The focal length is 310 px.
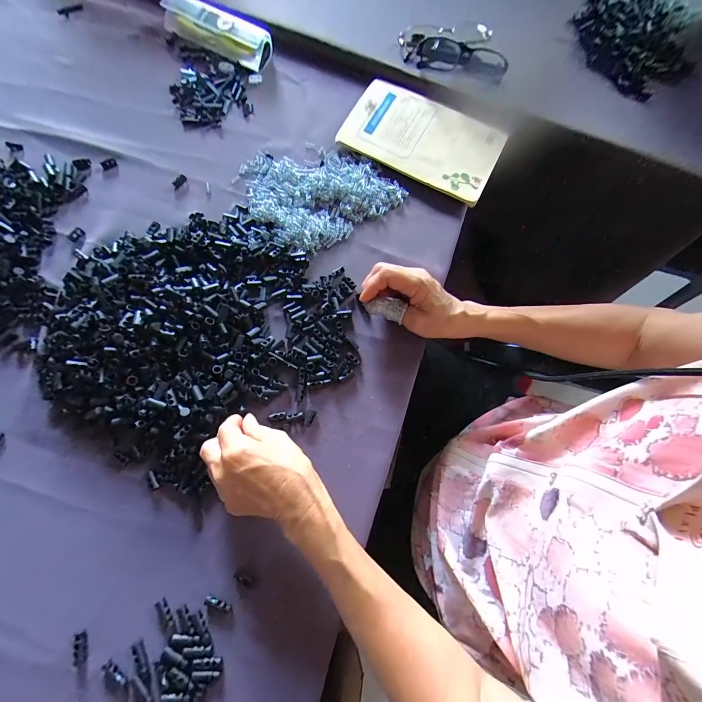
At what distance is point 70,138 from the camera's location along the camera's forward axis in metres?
0.407

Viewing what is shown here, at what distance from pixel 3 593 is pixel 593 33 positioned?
1029 millimetres

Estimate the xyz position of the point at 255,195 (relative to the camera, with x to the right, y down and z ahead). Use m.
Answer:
(-0.122, -0.199, 0.401)

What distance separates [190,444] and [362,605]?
0.695ft

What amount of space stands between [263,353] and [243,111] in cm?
36.0

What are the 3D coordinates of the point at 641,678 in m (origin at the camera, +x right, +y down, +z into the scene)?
(0.138, 0.156, 0.149)

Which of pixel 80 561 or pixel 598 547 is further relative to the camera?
pixel 80 561

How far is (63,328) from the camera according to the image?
0.317 metres

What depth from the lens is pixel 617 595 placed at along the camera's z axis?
0.174 meters

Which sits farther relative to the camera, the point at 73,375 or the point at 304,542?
the point at 73,375

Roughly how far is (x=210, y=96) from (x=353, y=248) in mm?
303

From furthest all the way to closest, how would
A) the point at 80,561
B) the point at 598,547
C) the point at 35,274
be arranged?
1. the point at 35,274
2. the point at 80,561
3. the point at 598,547

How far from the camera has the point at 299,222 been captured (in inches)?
15.23

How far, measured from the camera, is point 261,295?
1.202 feet

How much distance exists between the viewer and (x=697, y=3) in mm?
538

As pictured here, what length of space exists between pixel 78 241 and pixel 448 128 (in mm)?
499

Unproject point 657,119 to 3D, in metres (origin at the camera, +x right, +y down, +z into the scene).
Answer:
(0.503, -0.381, 0.515)

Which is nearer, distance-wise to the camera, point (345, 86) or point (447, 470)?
point (447, 470)

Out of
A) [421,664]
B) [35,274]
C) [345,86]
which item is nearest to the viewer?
[421,664]

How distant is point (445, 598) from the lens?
33.3 cm

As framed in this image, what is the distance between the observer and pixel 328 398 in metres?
0.349

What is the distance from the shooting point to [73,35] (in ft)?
1.527

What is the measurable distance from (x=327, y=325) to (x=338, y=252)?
10.0cm
